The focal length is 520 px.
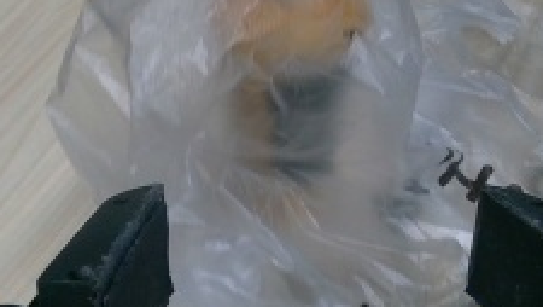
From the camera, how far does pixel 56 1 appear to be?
381 millimetres

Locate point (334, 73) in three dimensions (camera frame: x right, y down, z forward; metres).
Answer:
(0.022, -0.027, 0.184)

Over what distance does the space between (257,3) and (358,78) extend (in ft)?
0.150

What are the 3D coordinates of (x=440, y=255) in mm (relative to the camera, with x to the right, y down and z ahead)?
(67, 40, 205)

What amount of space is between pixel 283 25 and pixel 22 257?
0.191m

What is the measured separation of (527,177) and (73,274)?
0.894 feet

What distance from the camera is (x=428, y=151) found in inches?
11.16

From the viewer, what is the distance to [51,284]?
6.7 centimetres

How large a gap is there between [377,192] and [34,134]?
0.213 m

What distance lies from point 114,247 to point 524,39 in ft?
1.140

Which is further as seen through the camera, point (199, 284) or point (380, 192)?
point (380, 192)

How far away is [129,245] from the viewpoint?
7.9 centimetres

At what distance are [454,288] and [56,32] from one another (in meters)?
0.304

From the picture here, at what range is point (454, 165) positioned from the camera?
0.278 m

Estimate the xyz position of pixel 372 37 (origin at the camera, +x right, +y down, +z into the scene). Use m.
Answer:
(0.036, -0.041, 0.189)

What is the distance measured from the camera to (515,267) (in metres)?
0.087

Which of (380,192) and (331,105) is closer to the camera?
(331,105)

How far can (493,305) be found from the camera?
0.093 m

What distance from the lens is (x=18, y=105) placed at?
327 mm

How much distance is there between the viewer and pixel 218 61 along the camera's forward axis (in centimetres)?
16.9
